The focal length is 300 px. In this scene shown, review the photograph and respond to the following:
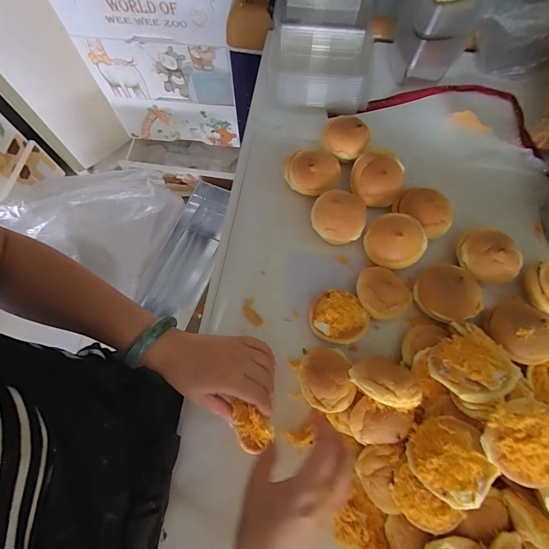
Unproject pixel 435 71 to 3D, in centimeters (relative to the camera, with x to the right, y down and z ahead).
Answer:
(31.0, -39.0, 58.4)

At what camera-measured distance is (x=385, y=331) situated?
0.445 m

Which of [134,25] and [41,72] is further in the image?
[41,72]

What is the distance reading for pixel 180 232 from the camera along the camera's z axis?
158.2cm

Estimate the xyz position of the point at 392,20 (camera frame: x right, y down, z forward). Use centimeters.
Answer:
(24.9, -53.8, 64.3)

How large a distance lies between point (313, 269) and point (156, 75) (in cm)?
108.6

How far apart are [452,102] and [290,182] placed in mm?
360

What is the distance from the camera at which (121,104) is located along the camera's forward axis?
1.258m

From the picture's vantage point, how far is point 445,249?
0.489 m

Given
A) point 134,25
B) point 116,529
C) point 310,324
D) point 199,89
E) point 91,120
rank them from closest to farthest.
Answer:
point 116,529
point 310,324
point 134,25
point 199,89
point 91,120

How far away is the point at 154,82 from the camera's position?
1.144 m

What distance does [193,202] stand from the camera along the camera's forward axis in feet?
5.164

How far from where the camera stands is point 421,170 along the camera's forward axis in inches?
21.34

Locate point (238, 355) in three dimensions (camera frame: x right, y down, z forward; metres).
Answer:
(-0.042, 0.094, 0.354)

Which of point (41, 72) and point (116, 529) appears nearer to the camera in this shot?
point (116, 529)

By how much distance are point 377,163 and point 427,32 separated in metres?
0.253

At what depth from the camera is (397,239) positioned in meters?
0.431

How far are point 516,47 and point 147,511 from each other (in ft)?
2.858

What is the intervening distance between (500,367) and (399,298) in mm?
136

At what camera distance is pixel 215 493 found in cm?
38.5

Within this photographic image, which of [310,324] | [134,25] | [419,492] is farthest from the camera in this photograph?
[134,25]

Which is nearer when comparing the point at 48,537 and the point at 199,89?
the point at 48,537

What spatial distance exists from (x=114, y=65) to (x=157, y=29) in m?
0.238
